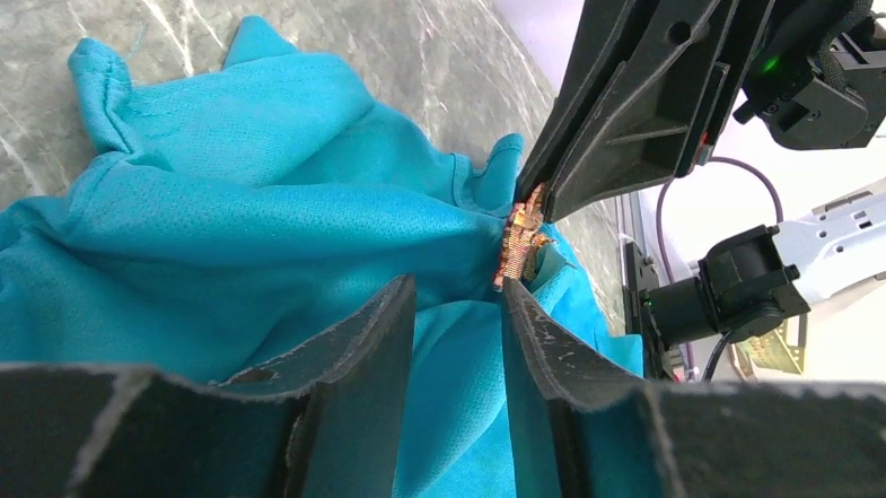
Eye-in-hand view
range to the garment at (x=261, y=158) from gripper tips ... 9.5 cm
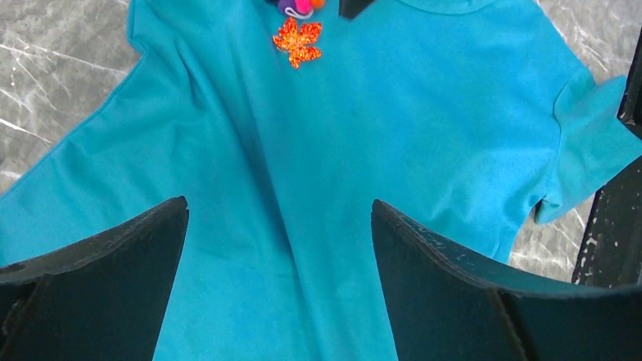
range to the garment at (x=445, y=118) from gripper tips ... 23.7 cm
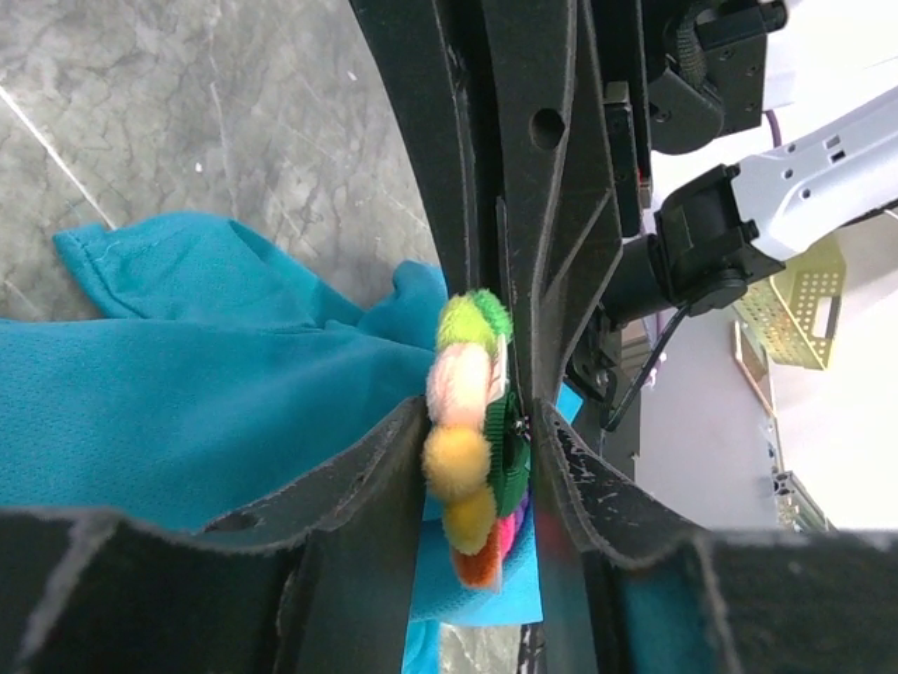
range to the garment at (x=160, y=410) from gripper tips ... 8.8 cm
